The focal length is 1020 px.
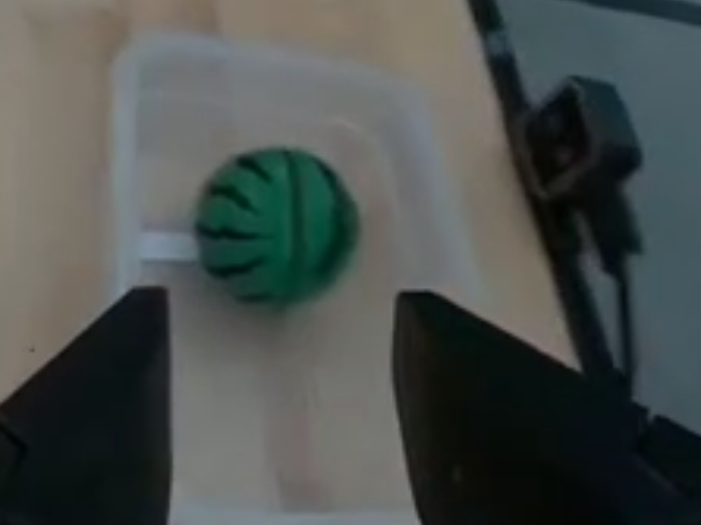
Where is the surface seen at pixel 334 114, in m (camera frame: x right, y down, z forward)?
(-0.007, -0.056, 0.386)

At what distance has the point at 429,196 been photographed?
371 millimetres

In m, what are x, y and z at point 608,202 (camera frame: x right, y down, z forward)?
(0.113, -0.028, 0.478)

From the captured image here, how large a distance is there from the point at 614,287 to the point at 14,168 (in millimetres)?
275

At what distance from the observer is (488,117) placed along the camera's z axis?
0.530 m

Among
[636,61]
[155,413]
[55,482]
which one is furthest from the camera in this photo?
[636,61]

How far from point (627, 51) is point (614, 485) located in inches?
84.61

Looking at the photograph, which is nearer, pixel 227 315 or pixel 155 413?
pixel 155 413

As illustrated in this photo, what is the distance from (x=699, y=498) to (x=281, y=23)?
0.457 m

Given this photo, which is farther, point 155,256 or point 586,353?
point 586,353

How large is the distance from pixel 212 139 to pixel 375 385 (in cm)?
11.8

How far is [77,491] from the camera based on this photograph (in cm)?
6.5

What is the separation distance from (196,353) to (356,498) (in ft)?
0.263

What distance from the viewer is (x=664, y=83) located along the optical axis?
2.100 m

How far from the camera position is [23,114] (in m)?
0.409

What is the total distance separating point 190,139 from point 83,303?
7.8cm

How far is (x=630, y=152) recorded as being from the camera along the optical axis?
475 mm

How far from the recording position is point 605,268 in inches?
18.97

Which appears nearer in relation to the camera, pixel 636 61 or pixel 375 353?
pixel 375 353

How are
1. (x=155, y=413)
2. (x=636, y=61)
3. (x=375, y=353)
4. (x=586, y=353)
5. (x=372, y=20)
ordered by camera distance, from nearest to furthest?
1. (x=155, y=413)
2. (x=375, y=353)
3. (x=586, y=353)
4. (x=372, y=20)
5. (x=636, y=61)

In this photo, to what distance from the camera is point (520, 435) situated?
7.8 cm

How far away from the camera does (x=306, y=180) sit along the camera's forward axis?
0.371m

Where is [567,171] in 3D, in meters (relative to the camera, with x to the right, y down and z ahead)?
(0.097, -0.043, 0.485)
